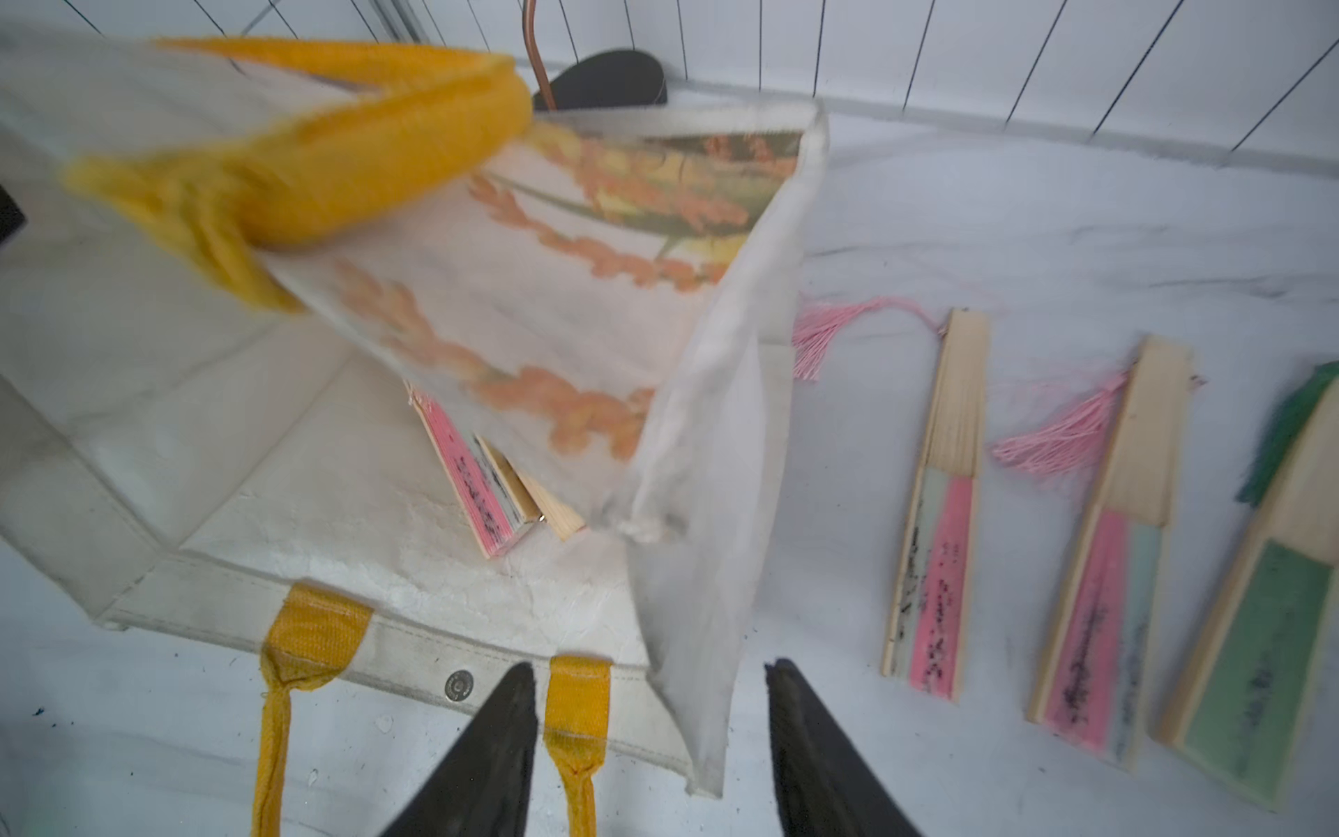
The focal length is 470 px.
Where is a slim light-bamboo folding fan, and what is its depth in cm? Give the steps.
Position in the image: (932, 591)
Edges: (920, 688), (958, 309)
Size in pixels = √((958 - 920)² + (688 - 309)²) = 381 px
Physical size ≈ 21.3 cm
Distance from the camera = focal length × physical size / size in pixels = 470 × 21.3 / 381 = 26.3 cm
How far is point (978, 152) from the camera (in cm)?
36.5
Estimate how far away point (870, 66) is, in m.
0.374
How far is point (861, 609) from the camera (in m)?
0.250
